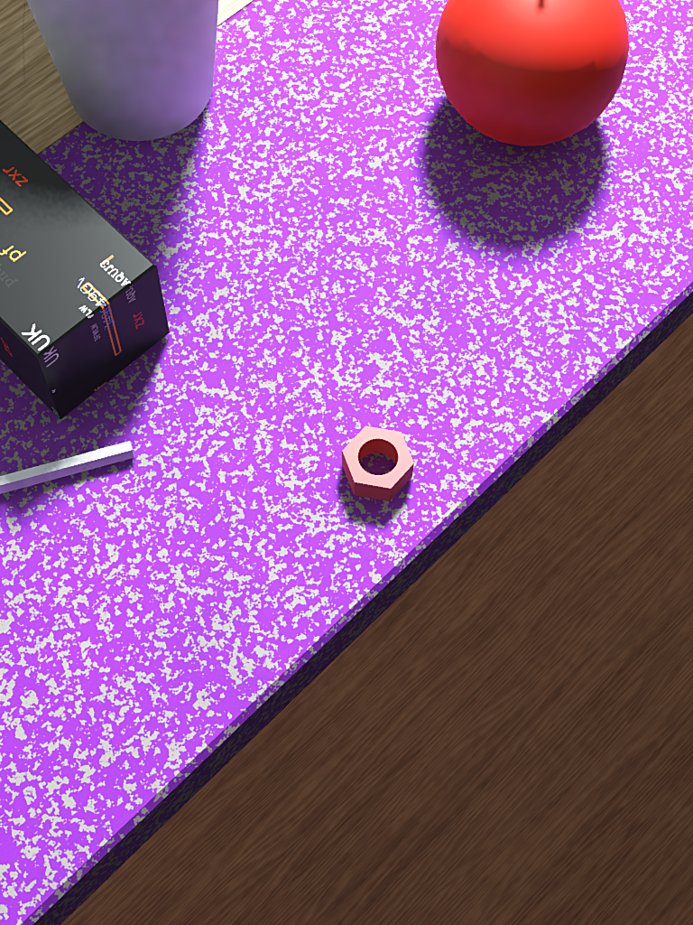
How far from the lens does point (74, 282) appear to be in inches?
16.79

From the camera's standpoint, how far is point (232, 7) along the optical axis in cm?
52.4

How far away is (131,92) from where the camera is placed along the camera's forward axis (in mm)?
470

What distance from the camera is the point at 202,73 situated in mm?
483

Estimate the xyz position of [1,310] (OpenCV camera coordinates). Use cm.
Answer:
(-10.1, -4.4, 42.2)

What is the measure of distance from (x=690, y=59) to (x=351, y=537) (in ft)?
0.73

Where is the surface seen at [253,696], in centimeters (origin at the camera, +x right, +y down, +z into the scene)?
(-2.7, 6.8, 41.8)

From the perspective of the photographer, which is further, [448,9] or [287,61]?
[287,61]

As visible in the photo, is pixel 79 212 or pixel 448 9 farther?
pixel 448 9

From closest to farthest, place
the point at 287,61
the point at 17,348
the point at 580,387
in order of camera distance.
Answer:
1. the point at 17,348
2. the point at 580,387
3. the point at 287,61

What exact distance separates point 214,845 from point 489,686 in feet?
0.78

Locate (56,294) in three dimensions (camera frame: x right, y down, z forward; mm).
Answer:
(-85, -50, 425)

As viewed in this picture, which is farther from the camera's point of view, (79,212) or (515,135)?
(515,135)

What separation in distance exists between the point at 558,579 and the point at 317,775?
24.6cm

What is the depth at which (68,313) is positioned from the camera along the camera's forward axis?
422 mm

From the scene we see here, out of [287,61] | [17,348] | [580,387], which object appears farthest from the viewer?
[287,61]

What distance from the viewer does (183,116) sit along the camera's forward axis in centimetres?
49.4

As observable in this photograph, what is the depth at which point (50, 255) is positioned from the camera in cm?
43.0

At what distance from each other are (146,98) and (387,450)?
0.468 ft

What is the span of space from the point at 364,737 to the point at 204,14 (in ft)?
2.38

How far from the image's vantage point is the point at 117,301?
42.8cm

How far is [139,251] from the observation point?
0.43m

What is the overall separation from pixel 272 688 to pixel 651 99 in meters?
0.25
